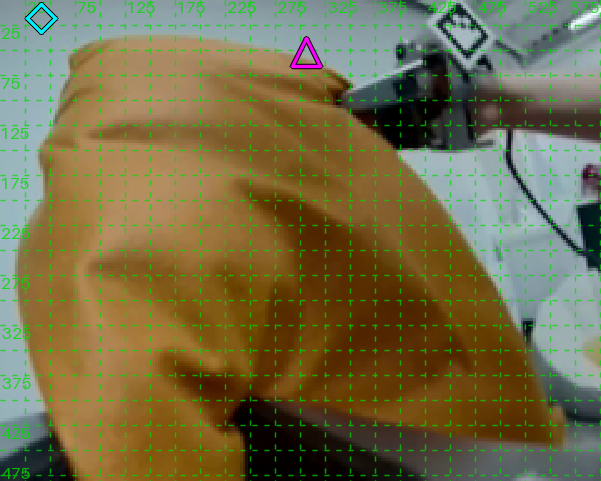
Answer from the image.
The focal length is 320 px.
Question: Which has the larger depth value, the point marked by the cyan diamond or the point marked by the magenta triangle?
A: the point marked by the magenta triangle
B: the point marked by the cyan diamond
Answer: A

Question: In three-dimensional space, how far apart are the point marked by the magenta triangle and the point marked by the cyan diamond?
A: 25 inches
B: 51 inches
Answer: B

